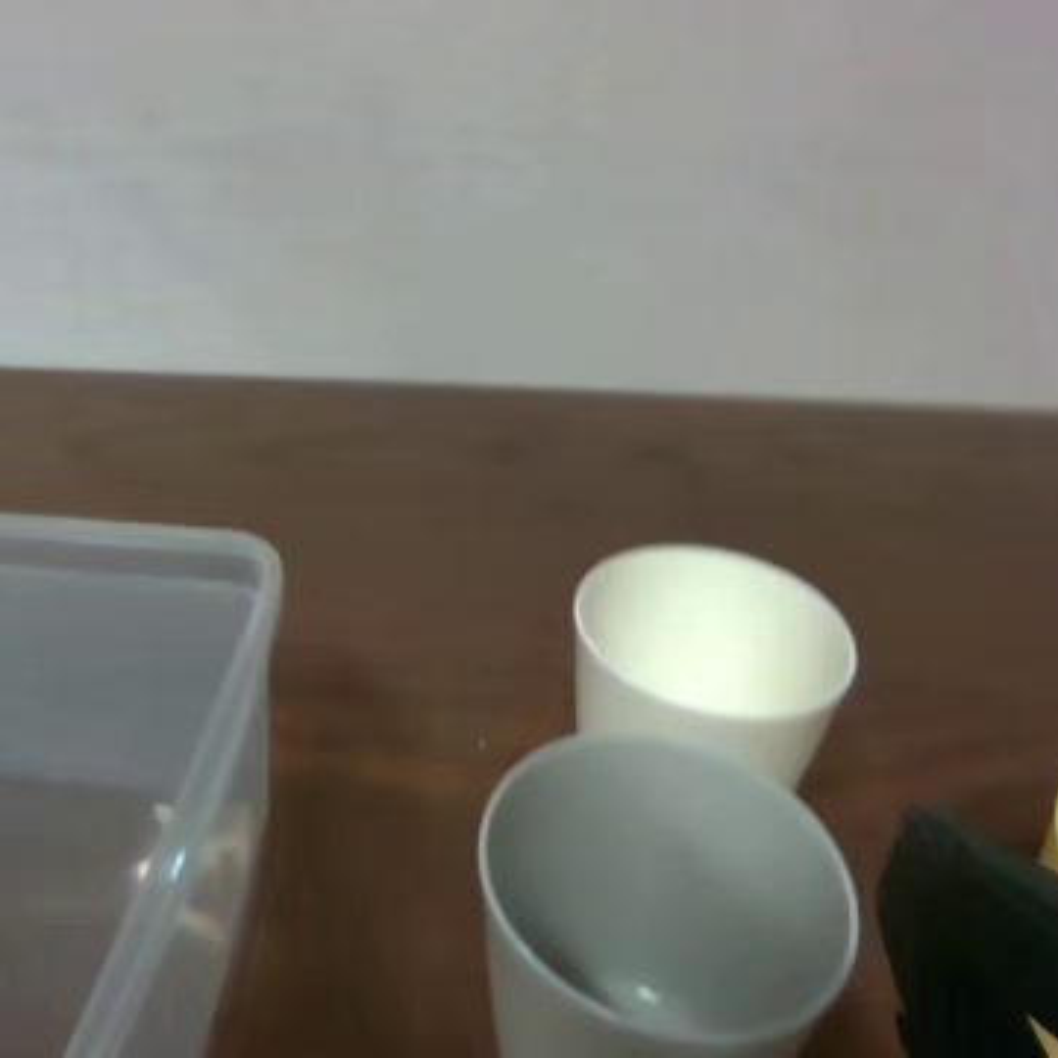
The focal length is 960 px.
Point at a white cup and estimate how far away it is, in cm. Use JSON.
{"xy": [718, 648], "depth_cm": 30.2}
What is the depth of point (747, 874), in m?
0.22
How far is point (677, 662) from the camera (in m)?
0.31
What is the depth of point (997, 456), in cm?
52.7
